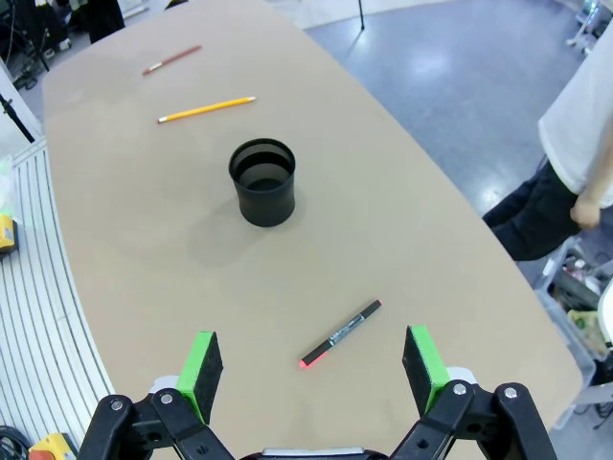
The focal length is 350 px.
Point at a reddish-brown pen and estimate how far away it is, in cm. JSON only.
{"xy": [194, 48], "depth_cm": 65.3}
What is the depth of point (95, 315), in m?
0.43
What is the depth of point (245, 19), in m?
0.70
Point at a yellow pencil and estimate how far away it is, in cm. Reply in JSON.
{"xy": [243, 100], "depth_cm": 58.4}
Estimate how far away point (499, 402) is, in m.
0.08
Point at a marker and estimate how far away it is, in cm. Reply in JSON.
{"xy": [318, 354], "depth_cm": 41.9}
